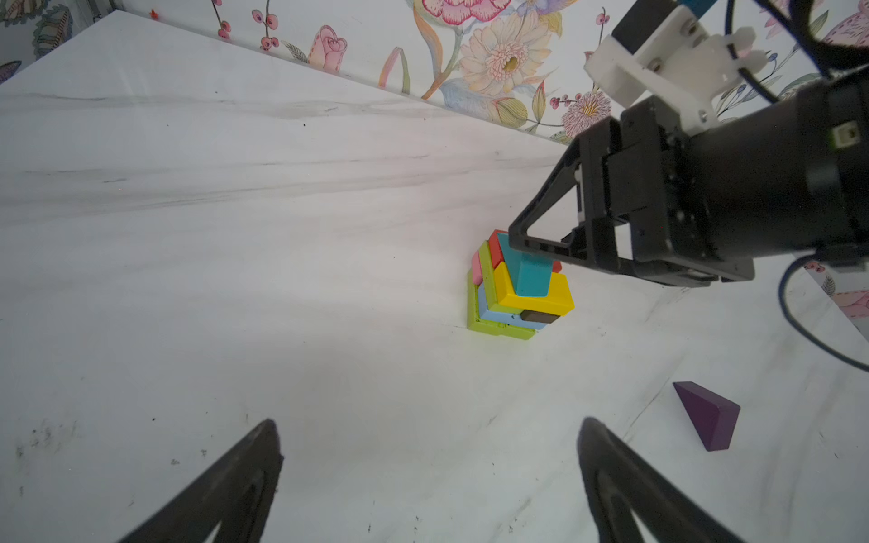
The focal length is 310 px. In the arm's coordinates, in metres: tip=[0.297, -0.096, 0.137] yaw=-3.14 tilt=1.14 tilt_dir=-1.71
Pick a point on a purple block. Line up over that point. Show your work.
Purple block: at (705, 413)
Where the gripper would land: (368, 478)
Error right in the picture: about 0.301 m
Error up in the picture: about 0.050 m
Picture right, in the arm's axes = (cos(yaw), sin(yaw)) = (cos(-3.14), sin(-3.14)) = (-1.000, -0.002)
Picture up, in the arm's axes = (-sin(yaw), cos(yaw)) = (0.002, -1.000)
Move = error right * picture right + error up * picture up = 0.301 * (-1.000, -0.002) + 0.050 * (0.002, -1.000) = (-0.301, -0.051) m
Target = tip + move = (0.297, -0.096) + (-0.301, -0.051) = (-0.004, -0.147) m
Length of the move = sqrt((-0.301)^2 + (-0.051)^2) = 0.305 m
Lined up before the move (within 0.02 m)? 0.305 >= 0.02, so no
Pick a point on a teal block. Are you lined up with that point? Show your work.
Teal block: at (528, 277)
Where the gripper would land: (368, 478)
Error right in the picture: about 0.098 m
Error up in the picture: about 0.117 m
Picture right, in the arm's axes = (cos(yaw), sin(yaw)) = (cos(-3.14), sin(-3.14)) = (-1.000, -0.002)
Picture up, in the arm's axes = (-sin(yaw), cos(yaw)) = (0.002, -1.000)
Move = error right * picture right + error up * picture up = 0.098 * (-1.000, -0.002) + 0.117 * (0.002, -1.000) = (-0.098, -0.117) m
Target = tip + move = (0.297, -0.096) + (-0.098, -0.117) = (0.199, -0.213) m
Length of the move = sqrt((-0.098)^2 + (-0.117)^2) = 0.153 m
Lined up (within 0.02 m)? 0.153 >= 0.02, so no
